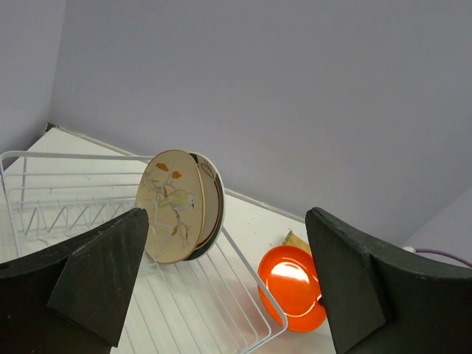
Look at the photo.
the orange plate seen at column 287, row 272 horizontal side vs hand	Right
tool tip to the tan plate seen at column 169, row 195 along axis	8.9 inches
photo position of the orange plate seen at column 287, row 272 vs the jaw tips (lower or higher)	Lower
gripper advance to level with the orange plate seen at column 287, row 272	5.2 inches
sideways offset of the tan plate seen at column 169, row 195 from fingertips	Left: 4.6 inches
